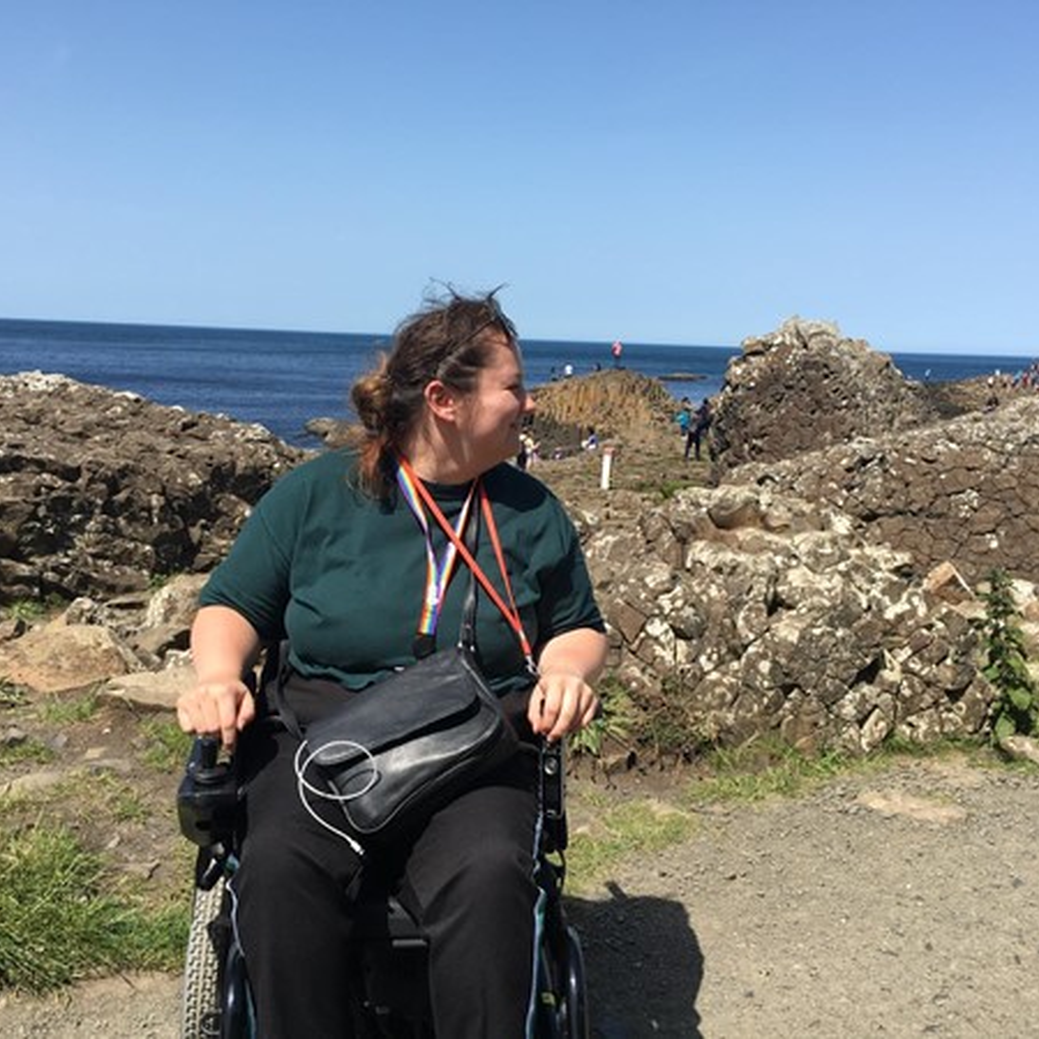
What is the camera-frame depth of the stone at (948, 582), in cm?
847.7
